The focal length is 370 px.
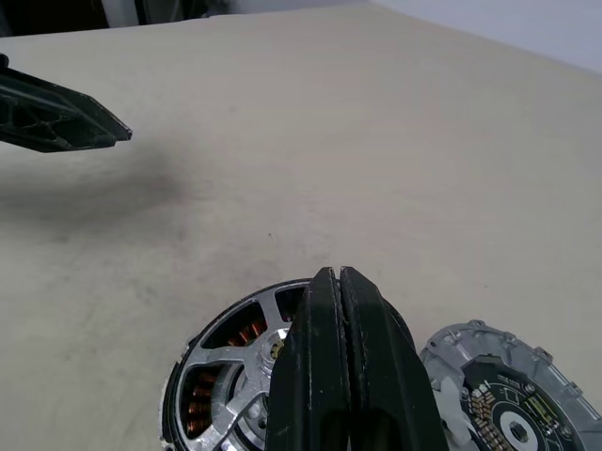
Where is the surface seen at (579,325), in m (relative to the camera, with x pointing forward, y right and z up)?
(0.178, 0.138, -0.047)

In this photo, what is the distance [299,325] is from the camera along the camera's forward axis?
7.5 cm

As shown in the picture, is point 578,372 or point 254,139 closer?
point 578,372

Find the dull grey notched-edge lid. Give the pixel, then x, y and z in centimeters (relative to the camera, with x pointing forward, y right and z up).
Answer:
(508, 390), at (13.9, 8.1, -6.1)

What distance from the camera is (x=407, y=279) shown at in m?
0.199

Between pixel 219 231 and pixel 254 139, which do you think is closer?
pixel 219 231

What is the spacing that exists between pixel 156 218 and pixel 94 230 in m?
0.037

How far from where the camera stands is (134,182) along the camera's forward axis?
0.266 metres

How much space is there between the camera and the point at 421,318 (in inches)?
7.04

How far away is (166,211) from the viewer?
0.241 meters

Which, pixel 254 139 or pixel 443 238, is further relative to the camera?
pixel 254 139

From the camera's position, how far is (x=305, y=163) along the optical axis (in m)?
0.287

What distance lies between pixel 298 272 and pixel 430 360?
0.086 m

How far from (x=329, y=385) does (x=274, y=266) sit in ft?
0.478

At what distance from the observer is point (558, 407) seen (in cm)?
13.8

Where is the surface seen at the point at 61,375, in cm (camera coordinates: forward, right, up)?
(15.3, -9.7, -6.1)

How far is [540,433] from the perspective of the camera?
130 mm

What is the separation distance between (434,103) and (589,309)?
0.255 meters
